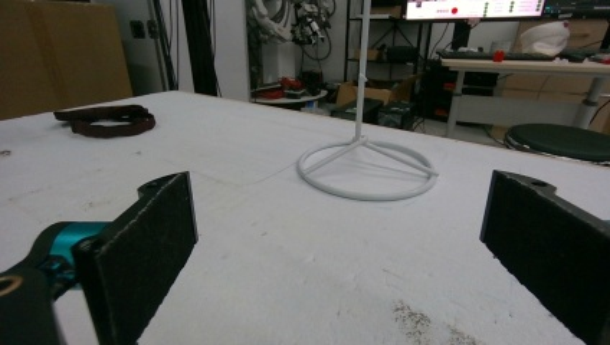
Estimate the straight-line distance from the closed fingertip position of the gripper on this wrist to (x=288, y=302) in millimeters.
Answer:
83

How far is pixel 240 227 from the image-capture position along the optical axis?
0.744ft

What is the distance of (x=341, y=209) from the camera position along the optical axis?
9.79 inches

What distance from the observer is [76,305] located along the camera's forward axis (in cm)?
16.6

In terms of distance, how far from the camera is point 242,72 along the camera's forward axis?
2.724 meters

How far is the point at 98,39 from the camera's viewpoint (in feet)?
5.793

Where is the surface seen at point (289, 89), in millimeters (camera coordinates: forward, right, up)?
(3202, -148, 856)

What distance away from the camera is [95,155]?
35.1cm

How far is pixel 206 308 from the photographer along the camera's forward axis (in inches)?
6.41

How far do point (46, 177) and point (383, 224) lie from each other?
0.322 m

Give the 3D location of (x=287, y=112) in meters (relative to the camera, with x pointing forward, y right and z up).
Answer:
(0.516, -0.029, 0.100)

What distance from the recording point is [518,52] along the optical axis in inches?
57.77

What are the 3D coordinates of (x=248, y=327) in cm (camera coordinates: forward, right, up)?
(15.3, -2.8, -7.6)

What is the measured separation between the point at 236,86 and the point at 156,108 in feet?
7.488

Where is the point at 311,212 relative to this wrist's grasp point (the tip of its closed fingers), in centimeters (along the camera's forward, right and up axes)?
(13.2, -0.3, -2.2)

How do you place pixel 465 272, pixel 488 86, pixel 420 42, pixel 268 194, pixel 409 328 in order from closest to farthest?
pixel 409 328, pixel 465 272, pixel 268 194, pixel 488 86, pixel 420 42

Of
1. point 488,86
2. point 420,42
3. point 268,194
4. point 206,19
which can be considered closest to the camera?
point 268,194

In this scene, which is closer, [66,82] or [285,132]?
[285,132]

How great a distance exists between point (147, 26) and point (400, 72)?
2182 mm

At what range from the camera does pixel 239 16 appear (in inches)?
100.05

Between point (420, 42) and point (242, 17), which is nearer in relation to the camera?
point (242, 17)

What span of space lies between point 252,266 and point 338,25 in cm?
367.0

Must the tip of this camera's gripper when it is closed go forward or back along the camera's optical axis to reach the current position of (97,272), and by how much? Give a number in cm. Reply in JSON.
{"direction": "back", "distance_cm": 5.8}

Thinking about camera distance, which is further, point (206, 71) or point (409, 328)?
point (206, 71)

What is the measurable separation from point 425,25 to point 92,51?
8.502ft

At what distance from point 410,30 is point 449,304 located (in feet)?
10.531

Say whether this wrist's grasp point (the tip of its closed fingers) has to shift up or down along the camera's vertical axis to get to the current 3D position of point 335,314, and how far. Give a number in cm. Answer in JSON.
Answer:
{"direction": "down", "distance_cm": 6.4}
